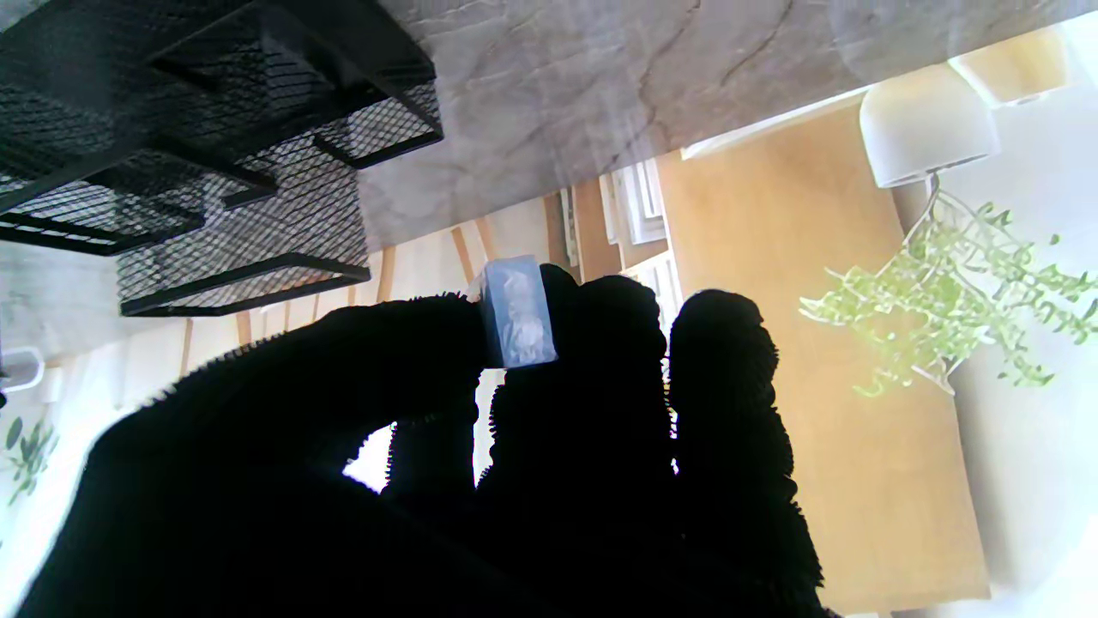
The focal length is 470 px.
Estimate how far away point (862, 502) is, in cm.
30.8
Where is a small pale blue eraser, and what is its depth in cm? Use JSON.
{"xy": [509, 290], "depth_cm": 9.3}
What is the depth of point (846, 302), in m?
0.33
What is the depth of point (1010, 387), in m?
0.29
